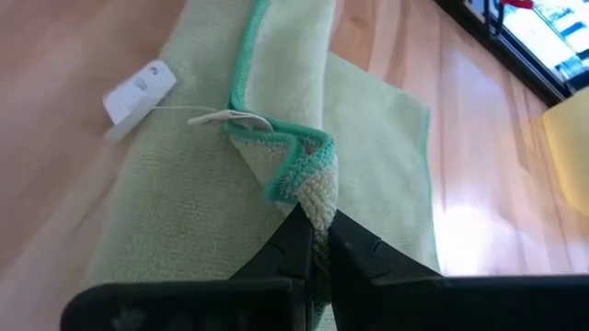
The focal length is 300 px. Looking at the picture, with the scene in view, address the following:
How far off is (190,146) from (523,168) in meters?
0.396

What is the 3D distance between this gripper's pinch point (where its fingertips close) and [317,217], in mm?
18

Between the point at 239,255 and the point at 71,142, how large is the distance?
3.54 inches

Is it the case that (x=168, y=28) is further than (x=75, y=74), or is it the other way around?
(x=168, y=28)

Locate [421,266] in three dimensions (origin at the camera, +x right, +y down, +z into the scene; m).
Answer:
(0.028, 0.022, 0.064)

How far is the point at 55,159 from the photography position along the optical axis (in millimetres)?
126

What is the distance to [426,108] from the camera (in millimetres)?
294

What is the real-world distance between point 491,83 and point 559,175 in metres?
0.156

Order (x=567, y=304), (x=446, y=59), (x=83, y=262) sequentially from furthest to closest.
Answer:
(x=446, y=59), (x=83, y=262), (x=567, y=304)

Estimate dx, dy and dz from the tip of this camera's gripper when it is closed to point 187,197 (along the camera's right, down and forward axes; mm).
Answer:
(-60, -3, 32)

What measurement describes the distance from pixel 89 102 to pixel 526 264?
37.7 cm

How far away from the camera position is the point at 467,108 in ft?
1.132

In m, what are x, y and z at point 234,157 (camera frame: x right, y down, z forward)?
(-0.031, -0.004, 0.157)

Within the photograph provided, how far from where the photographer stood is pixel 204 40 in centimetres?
17.8

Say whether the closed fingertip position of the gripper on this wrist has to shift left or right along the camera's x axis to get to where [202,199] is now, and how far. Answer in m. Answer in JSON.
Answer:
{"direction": "left", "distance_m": 0.054}

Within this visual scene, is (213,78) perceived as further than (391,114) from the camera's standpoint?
No

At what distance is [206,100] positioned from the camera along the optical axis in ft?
0.537

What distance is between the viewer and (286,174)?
106mm

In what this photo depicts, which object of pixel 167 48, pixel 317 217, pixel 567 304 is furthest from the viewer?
pixel 167 48

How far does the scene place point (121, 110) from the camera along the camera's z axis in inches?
5.53

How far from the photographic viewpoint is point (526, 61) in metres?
0.470

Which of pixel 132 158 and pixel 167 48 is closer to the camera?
pixel 132 158

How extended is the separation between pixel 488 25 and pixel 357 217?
41.0 centimetres

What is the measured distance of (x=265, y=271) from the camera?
2.35 inches

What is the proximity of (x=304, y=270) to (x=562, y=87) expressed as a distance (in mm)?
663

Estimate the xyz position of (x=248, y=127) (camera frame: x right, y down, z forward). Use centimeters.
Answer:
(-1.9, -1.7, 13.4)

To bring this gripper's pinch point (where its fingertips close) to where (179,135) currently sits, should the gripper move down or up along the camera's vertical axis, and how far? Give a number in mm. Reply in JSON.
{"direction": "up", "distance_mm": 33}
